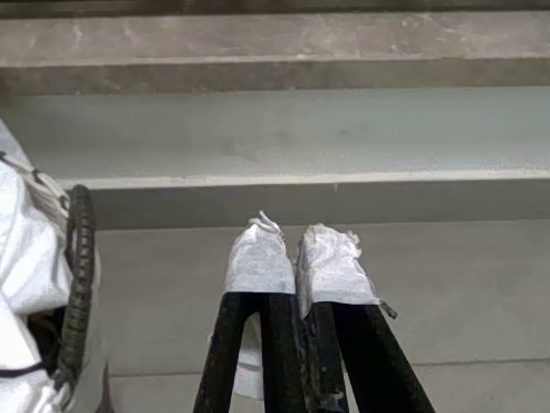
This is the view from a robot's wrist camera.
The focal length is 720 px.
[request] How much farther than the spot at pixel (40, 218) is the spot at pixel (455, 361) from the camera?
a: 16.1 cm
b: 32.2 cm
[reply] b: 32.2 cm
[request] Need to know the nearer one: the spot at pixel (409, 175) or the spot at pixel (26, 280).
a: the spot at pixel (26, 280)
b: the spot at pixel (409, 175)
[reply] a: the spot at pixel (26, 280)
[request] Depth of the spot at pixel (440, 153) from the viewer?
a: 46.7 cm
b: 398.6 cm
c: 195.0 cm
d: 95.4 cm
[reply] d: 95.4 cm
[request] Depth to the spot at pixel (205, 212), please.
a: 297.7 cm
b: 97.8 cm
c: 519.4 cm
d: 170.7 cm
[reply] b: 97.8 cm
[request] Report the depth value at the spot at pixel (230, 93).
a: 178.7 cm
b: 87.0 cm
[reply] b: 87.0 cm
